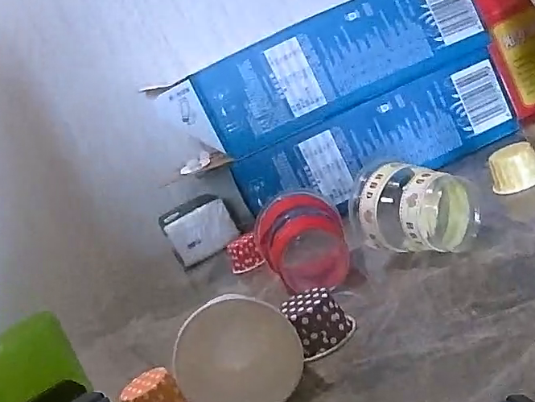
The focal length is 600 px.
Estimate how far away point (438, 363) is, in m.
0.297
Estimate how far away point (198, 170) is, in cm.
64.6
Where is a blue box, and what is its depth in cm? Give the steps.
Location: (426, 121)
Opposite edges: (246, 202), (502, 89)
Size in the image = sqrt((502 - 246)**2 + (202 - 89)**2) = 280 px
Physical size ~ 30.4 cm
Distance = focal length * physical size / size in the image = 600 * 30.4 / 280 = 65.1 cm
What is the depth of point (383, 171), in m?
0.427
